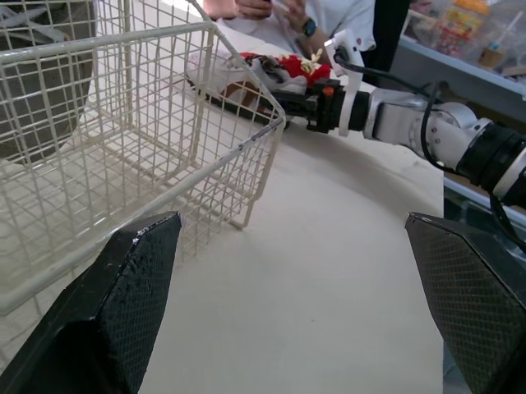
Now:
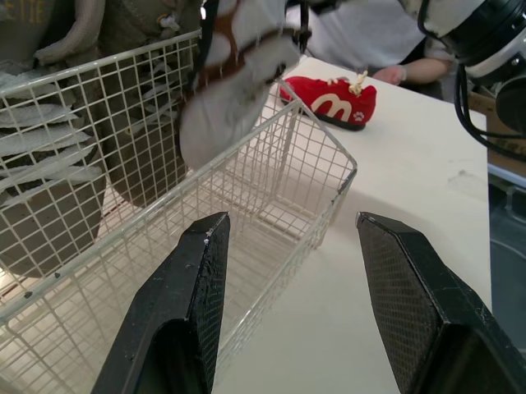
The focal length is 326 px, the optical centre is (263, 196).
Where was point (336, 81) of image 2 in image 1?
[288, 57]
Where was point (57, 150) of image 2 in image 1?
out of view
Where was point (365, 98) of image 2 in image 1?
[318, 76]
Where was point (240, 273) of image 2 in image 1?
hidden
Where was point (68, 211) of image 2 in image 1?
out of view
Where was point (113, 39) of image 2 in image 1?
out of view
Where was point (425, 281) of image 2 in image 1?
on the gripper
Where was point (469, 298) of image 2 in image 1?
on the gripper
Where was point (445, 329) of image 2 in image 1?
on the gripper
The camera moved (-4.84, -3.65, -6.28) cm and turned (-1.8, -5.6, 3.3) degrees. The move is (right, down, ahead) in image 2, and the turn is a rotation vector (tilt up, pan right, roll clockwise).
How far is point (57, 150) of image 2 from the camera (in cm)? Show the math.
Same point in image 1: out of view, so can't triangulate
Depth ≈ 19.2 cm
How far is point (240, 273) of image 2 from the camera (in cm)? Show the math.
Same point in image 1: hidden, so can't triangulate
Depth ≈ 30.5 cm
